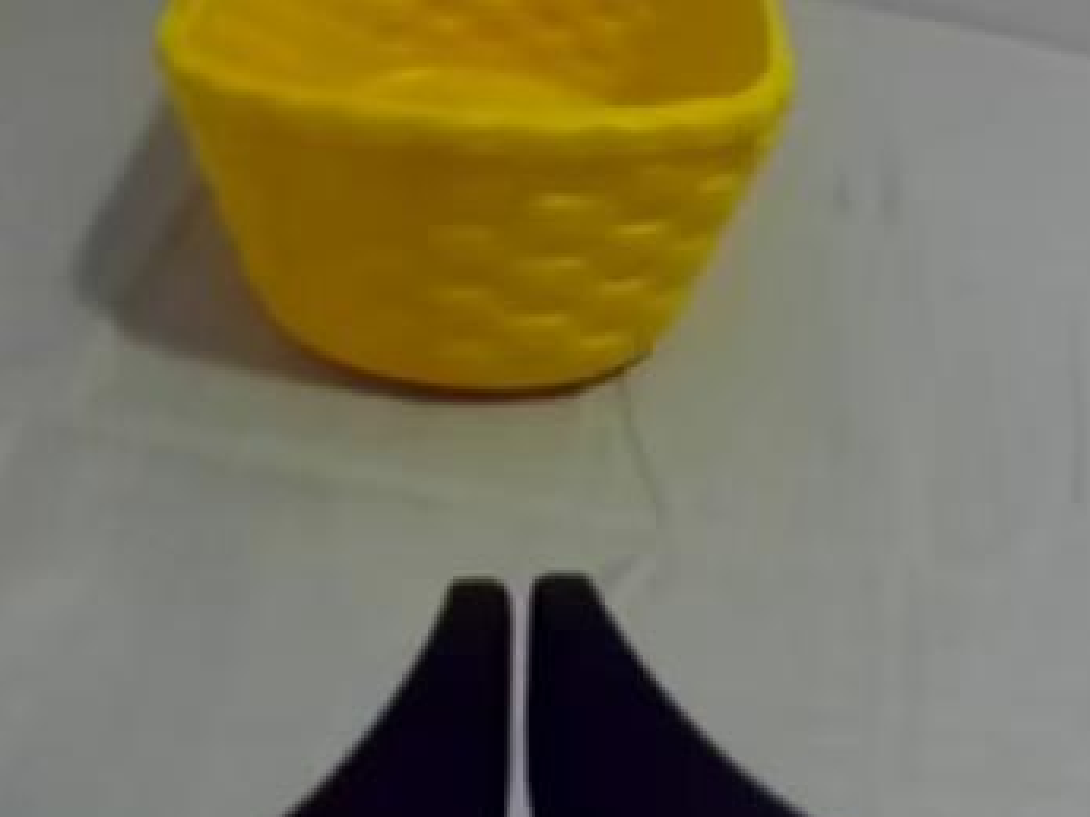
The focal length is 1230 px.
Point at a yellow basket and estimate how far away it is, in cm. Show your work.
Pixel: (486, 270)
Edges: (177, 106), (785, 121)
Size in the image = √((785 - 177)² + (121 - 106)²) = 608 px
Real size ≈ 17.8 cm
Depth = focal length · real size / size in the image = 1230 · 17.8 / 608 = 36.0 cm
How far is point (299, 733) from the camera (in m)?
0.32
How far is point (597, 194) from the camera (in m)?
0.34
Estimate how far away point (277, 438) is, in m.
0.40
